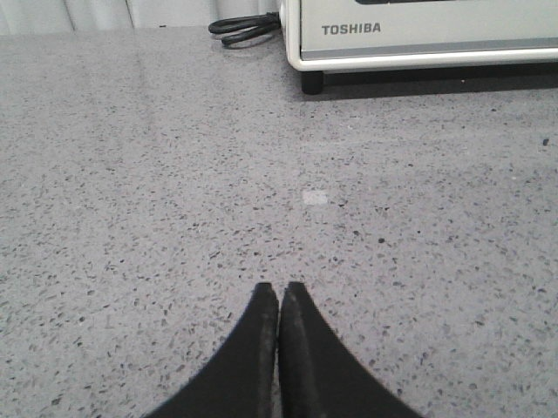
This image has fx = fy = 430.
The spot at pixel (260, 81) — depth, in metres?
It's about 0.378 m away.

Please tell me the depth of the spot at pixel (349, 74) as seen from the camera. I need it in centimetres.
37.5 cm or so.

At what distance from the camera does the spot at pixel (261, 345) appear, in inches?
Its depth is about 3.2 in.

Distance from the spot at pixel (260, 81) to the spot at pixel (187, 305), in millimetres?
It's about 250 mm.

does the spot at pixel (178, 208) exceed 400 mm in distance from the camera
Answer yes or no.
no

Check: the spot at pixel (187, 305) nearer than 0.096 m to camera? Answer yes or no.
no

